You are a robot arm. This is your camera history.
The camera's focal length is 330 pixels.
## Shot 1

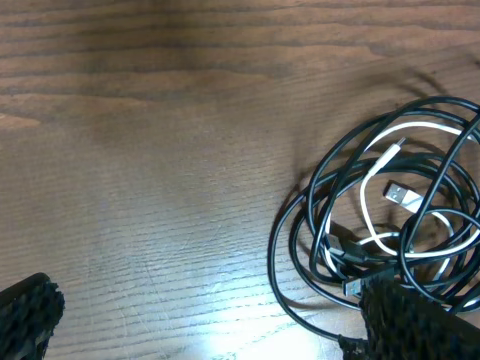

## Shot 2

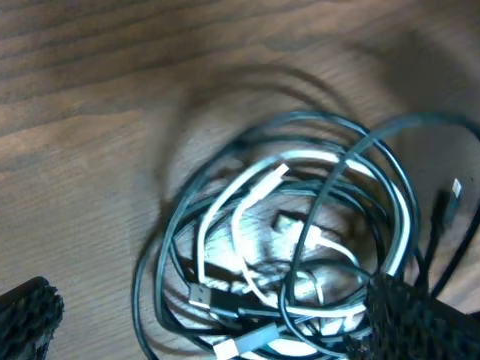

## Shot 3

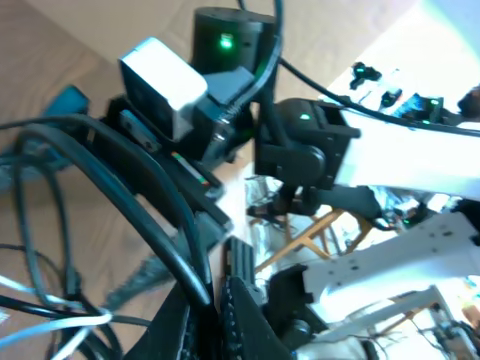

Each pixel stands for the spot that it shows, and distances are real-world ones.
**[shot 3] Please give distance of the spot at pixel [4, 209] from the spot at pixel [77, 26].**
about 55 centimeters

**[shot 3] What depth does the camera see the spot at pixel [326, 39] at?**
about 80 centimeters

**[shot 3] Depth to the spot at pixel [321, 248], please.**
about 226 centimeters

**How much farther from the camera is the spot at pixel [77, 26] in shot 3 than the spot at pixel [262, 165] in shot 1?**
50 centimeters

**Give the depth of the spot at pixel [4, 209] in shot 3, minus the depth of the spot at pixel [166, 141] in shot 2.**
19 centimeters

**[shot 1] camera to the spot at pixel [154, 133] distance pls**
about 22 centimeters

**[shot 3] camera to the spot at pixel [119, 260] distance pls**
about 45 centimeters

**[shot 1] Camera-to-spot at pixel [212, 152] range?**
about 23 centimeters

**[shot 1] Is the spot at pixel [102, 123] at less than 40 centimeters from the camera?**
yes

